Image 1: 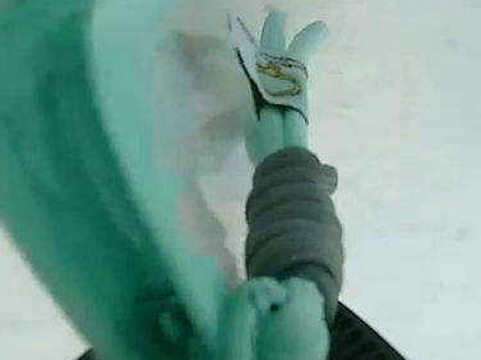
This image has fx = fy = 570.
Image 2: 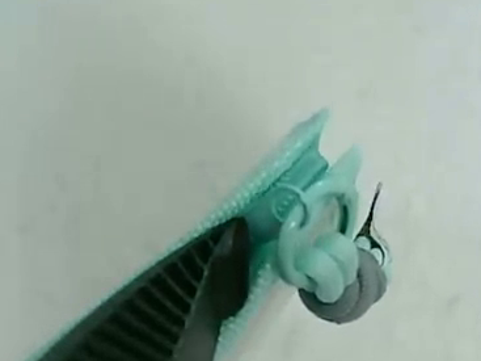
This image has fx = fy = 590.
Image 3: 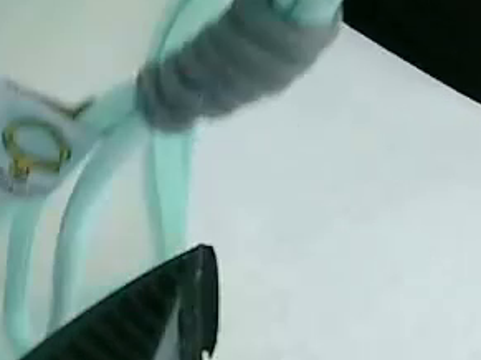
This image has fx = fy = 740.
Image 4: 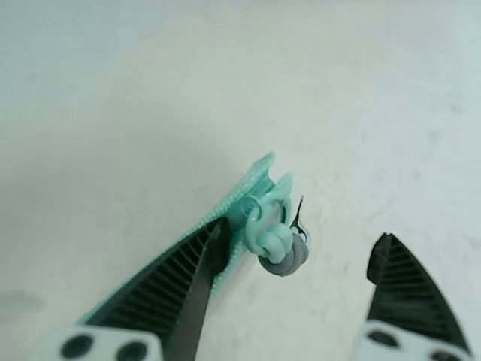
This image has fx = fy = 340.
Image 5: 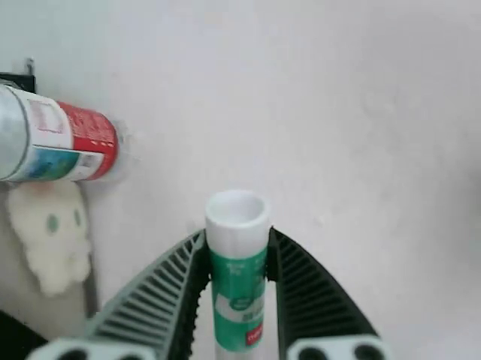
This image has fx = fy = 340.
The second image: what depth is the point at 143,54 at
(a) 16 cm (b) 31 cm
b
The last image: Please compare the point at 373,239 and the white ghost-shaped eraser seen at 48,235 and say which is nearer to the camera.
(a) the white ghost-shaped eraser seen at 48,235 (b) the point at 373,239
b
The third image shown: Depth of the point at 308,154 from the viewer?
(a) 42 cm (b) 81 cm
a
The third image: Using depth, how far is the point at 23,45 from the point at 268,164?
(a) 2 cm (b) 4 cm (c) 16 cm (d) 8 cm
c
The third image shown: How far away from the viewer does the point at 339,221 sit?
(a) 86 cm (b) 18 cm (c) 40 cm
c
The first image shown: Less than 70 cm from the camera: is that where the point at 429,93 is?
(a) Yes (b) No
a
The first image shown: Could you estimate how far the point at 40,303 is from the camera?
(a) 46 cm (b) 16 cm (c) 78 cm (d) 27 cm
d
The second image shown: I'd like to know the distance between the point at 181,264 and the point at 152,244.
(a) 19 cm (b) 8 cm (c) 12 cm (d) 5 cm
a
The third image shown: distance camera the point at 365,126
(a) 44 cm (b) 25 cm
a
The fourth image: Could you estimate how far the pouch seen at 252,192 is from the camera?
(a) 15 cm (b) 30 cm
a
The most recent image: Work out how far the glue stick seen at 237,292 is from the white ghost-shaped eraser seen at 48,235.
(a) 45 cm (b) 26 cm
b
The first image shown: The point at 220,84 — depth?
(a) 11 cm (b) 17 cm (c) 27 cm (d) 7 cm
c
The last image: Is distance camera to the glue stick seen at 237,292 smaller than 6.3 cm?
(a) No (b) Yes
a
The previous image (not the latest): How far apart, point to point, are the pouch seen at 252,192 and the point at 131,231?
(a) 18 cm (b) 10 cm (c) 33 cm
a
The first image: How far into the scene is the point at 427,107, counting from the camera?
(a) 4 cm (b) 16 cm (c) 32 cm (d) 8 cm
c
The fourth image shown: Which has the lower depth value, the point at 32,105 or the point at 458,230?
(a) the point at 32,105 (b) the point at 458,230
b
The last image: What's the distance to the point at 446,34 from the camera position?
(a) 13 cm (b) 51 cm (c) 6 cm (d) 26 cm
d
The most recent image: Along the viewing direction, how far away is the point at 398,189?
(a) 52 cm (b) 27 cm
b
